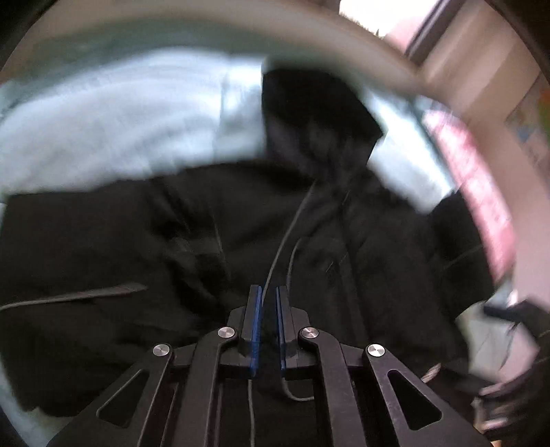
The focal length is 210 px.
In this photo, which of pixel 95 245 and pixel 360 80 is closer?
pixel 95 245

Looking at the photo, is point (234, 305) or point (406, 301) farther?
point (406, 301)

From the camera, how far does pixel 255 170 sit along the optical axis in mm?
261

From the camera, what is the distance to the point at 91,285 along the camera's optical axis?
0.126 metres

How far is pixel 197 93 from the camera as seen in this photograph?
0.310 m

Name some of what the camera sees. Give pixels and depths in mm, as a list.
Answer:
- jacket [172, 241]: 182 mm

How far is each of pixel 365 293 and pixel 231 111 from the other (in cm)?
35.5

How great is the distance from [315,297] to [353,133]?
1.109 ft

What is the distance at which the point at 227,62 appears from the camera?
406 mm

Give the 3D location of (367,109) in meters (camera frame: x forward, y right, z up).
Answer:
(0.352, 0.201, 0.258)

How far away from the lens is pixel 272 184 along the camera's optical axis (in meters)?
0.264

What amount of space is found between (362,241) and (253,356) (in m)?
0.257

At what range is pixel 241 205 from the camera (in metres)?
0.232

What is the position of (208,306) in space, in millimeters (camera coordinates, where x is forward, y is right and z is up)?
(170, -54, -62)

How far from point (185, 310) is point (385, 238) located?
30.4 centimetres

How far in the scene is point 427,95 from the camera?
0.658 meters

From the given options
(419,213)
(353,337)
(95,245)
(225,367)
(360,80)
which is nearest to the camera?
(225,367)

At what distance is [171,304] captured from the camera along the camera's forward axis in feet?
0.506
